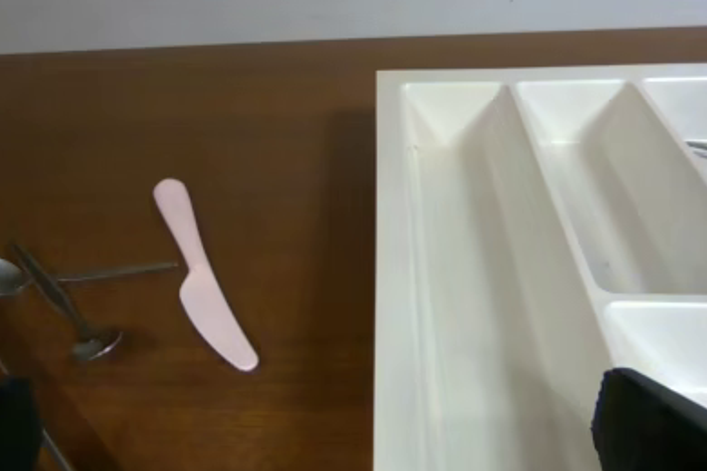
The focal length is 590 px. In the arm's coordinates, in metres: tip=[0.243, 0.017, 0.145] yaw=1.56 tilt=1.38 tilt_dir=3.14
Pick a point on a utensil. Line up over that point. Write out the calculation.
Utensil: at (98, 341)
Where the gripper would land: below the image
Error right in the image ≈ -0.124 m
Error up in the image ≈ 0.143 m
Image right, in the arm's axes = (cos(yaw), sin(yaw)) = (cos(1.56), sin(1.56)) = (0.011, 1.000)
Image up, in the arm's axes = (-sin(yaw), cos(yaw)) = (-1.000, 0.011)
Move = error right * image right + error up * image up = -0.124 * (0.011, 1.000) + 0.143 * (-1.000, 0.011) = (-0.144, -0.122) m
New position = tip + move = (0.243, 0.017) + (-0.144, -0.122) = (0.099, -0.105) m
Distance to move = sqrt((-0.144)^2 + (-0.122)^2) = 0.189 m
Already lined up (within 0.02 m)? 0.189 >= 0.02, so no
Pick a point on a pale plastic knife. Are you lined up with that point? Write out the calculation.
Pale plastic knife: at (203, 303)
Where the gripper would land: below the image
Error right in the image ≈ -0.073 m
Error up in the image ≈ 0.167 m
Image right, in the arm's axes = (cos(yaw), sin(yaw)) = (cos(1.56), sin(1.56)) = (0.011, 1.000)
Image up, in the arm's axes = (-sin(yaw), cos(yaw)) = (-1.000, 0.011)
Move = error right * image right + error up * image up = -0.073 * (0.011, 1.000) + 0.167 * (-1.000, 0.011) = (-0.168, -0.071) m
New position = tip + move = (0.243, 0.017) + (-0.168, -0.071) = (0.075, -0.054) m
Distance to move = sqrt((-0.168)^2 + (-0.071)^2) = 0.182 m
Lined up (within 0.02 m)? 0.182 >= 0.02, so no
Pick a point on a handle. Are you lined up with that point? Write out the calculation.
Handle: at (171, 196)
Where the gripper would land: below the image
Error right in the image ≈ -0.111 m
Error up in the image ≈ 0.266 m
Image right, in the arm's axes = (cos(yaw), sin(yaw)) = (cos(1.56), sin(1.56)) = (0.011, 1.000)
Image up, in the arm's axes = (-sin(yaw), cos(yaw)) = (-1.000, 0.011)
Move = error right * image right + error up * image up = -0.111 * (0.011, 1.000) + 0.266 * (-1.000, 0.011) = (-0.267, -0.108) m
New position = tip + move = (0.243, 0.017) + (-0.267, -0.108) = (-0.024, -0.091) m
Distance to move = sqrt((-0.267)^2 + (-0.108)^2) = 0.288 m
Lined up (within 0.02 m)? 0.288 >= 0.02, so no
